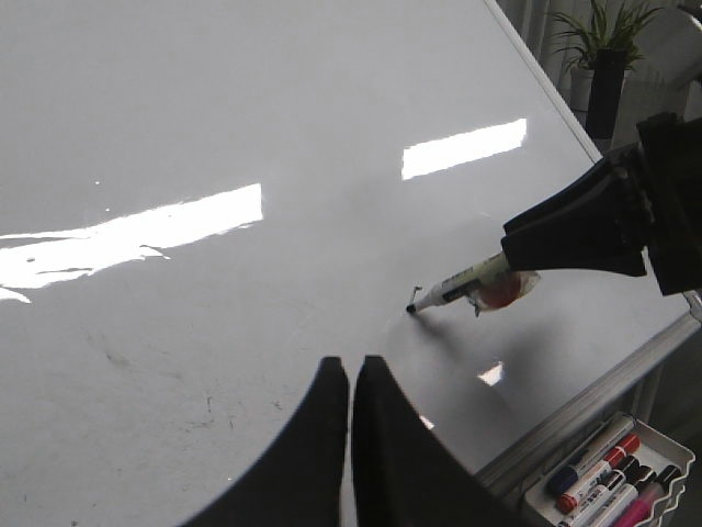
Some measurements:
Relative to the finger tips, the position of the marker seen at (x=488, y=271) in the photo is higher.
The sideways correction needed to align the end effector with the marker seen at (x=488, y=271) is 0.087 meters right.
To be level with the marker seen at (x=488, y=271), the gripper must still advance 0.204 meters.
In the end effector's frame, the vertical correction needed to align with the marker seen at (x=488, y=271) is 0.061 meters down.
